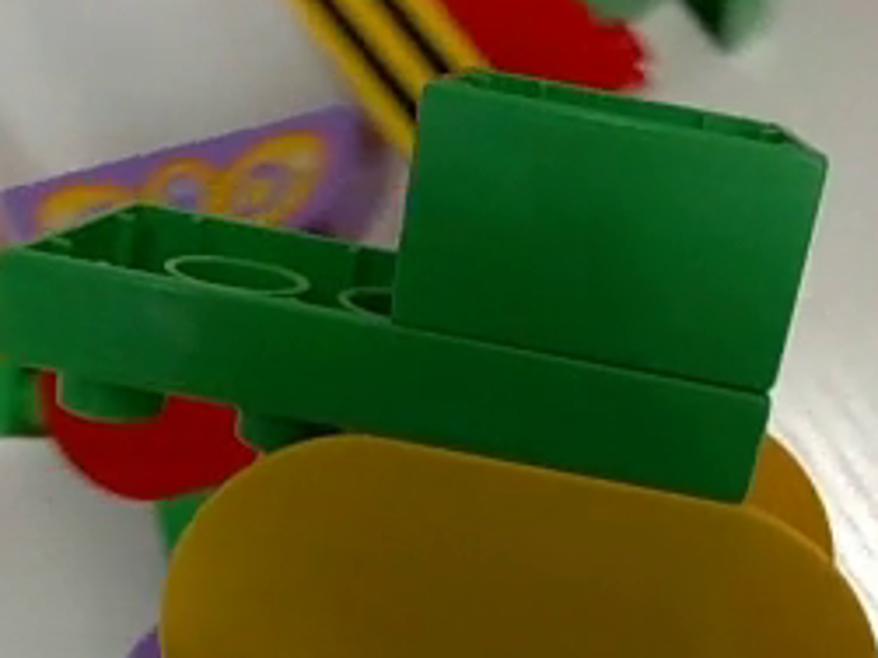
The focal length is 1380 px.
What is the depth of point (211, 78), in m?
0.261
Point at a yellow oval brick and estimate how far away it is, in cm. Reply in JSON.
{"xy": [456, 656], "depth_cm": 11.5}
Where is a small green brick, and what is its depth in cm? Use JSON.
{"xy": [606, 229], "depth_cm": 10.5}
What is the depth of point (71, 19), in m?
0.263
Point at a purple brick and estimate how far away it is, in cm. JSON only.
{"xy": [309, 169], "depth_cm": 22.9}
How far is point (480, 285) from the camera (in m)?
0.106
